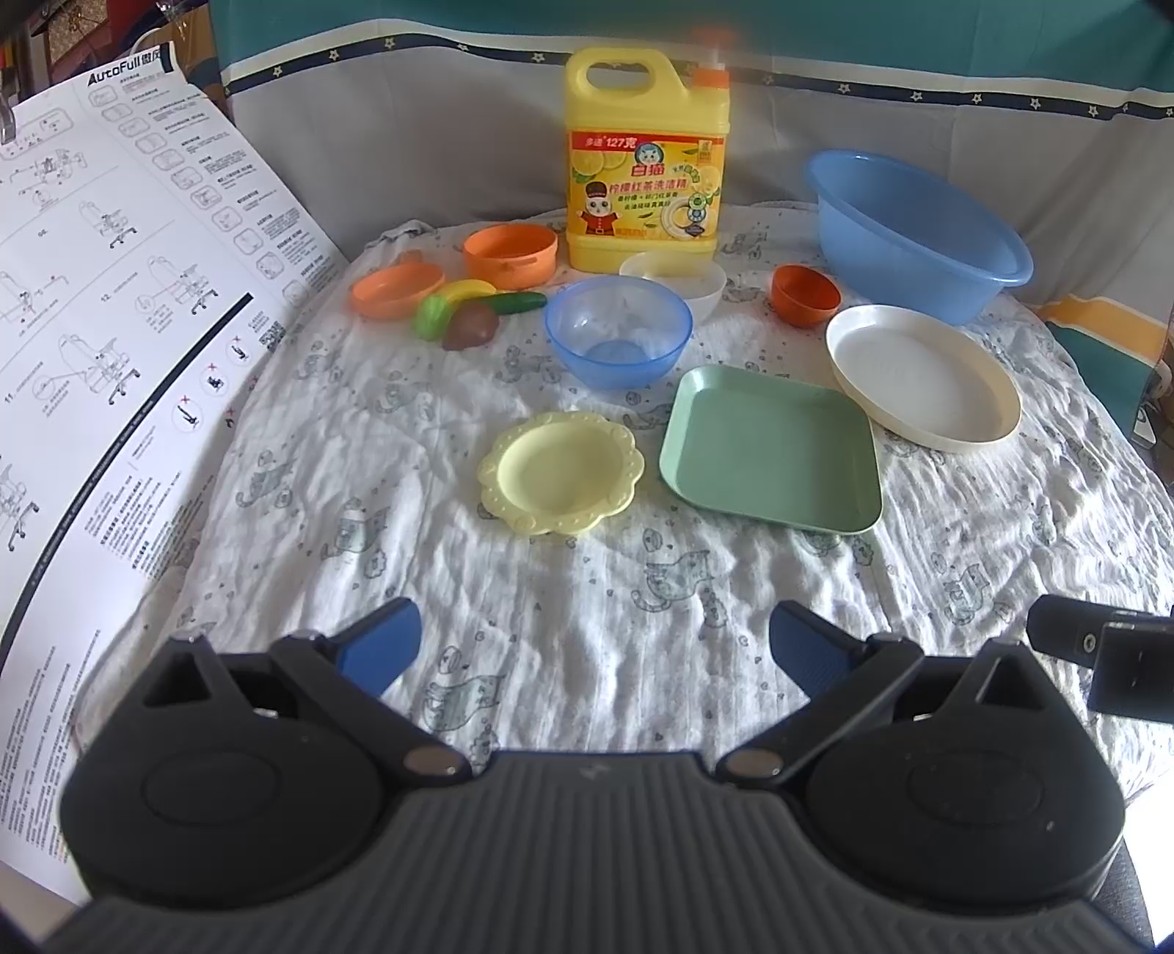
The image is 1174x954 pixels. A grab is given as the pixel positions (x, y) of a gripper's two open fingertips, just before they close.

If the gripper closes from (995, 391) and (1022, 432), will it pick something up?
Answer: No

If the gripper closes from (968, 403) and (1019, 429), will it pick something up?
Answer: No

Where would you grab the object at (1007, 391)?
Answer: [[973, 382], [1031, 409]]

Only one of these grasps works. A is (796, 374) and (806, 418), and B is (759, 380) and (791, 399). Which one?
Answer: A

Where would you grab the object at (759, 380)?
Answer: [[848, 458], [886, 467]]

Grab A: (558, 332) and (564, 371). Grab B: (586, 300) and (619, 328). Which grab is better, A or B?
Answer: B

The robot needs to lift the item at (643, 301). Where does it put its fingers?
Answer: [[525, 352], [596, 349]]

